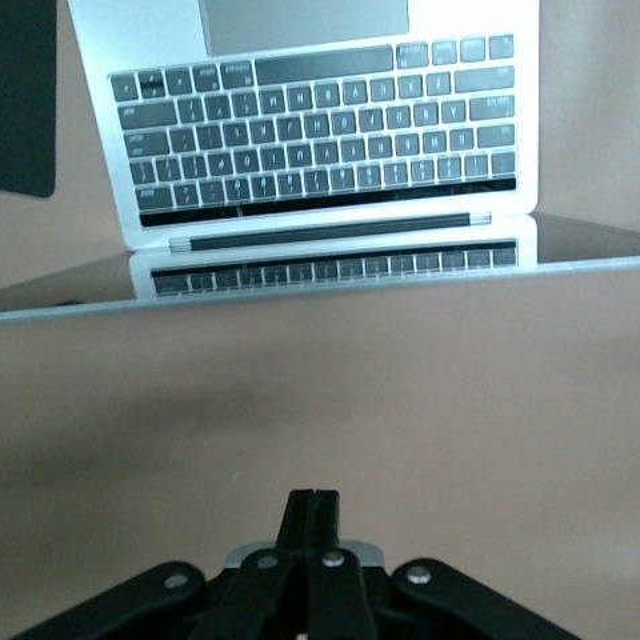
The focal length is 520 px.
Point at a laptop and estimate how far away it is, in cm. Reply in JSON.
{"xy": [296, 143], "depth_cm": 36.0}
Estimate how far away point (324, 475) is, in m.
0.45
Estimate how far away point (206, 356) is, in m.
0.41
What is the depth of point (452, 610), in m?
0.10
